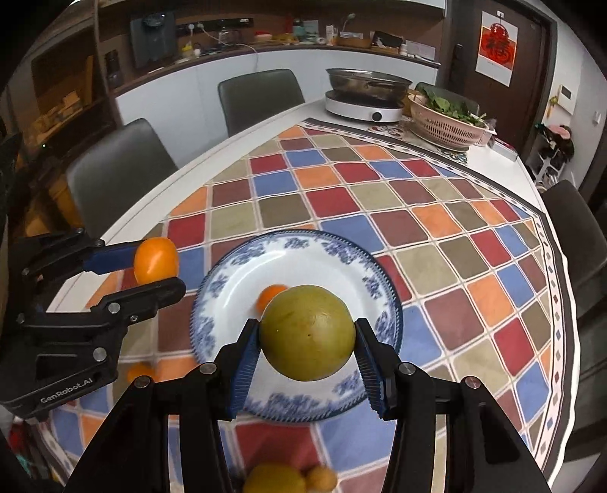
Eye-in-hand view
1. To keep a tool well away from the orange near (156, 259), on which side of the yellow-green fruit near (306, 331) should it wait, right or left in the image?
right
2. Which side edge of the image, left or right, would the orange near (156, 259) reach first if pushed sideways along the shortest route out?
left
